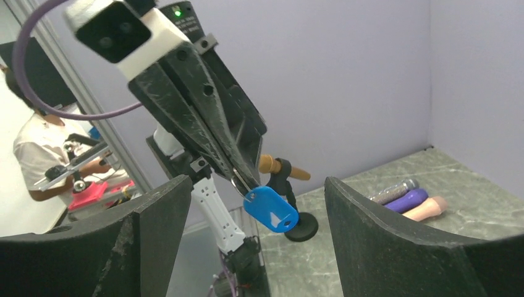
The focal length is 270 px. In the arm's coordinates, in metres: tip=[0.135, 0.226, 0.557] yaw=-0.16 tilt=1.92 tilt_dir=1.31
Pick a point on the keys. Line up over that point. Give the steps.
Keys: at (270, 210)
Going straight down, the gripper lands at: (273, 224)
Error right in the picture ≈ 0.000 m
Error up in the picture ≈ 0.006 m
Picture right, in the arm's axes = (cos(yaw), sin(yaw)) = (cos(-0.16), sin(-0.16)) = (0.987, -0.159)
Picture up, in the arm's axes = (-sin(yaw), cos(yaw)) = (0.159, 0.987)
Move = error right × picture right + error up × picture up = 0.000 × (0.987, -0.159) + 0.006 × (0.159, 0.987) = (0.001, 0.006) m
New position = tip + move = (0.135, 0.226) + (0.001, 0.006) = (0.136, 0.232) m
Distance to move = √(0.001² + 0.006²) = 0.006 m
Lined up before the move (within 0.02 m)? 0.006 < 0.02, so yes
